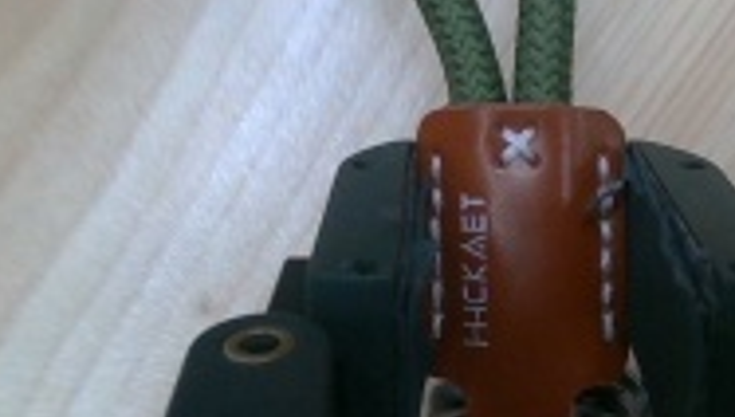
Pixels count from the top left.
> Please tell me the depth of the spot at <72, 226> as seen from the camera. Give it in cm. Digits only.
14.8
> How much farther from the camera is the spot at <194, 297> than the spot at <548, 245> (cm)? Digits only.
5.0
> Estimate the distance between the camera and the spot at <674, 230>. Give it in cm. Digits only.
8.6
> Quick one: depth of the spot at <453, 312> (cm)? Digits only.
9.8
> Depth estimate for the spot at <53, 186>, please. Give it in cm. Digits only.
14.9
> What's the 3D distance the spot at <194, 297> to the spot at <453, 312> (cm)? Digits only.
6.1
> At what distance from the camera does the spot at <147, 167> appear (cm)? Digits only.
14.7
